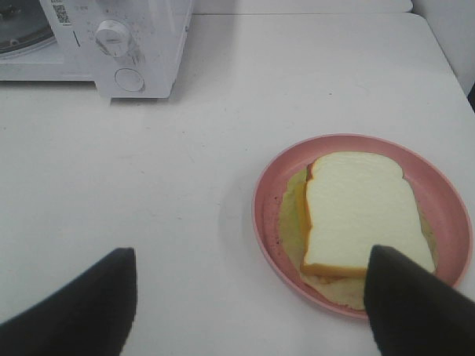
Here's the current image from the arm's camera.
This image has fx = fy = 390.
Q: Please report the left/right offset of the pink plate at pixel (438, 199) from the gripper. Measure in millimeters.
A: 203 millimeters to the right
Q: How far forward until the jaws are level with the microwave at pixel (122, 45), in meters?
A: 0.368 meters
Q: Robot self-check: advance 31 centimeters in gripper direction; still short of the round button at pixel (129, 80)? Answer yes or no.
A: yes
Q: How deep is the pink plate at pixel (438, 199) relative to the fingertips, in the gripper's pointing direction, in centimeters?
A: 27.2 centimeters
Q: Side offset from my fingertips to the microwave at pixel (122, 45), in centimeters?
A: 13.6 centimeters to the left
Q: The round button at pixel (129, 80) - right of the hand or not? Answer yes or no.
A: no
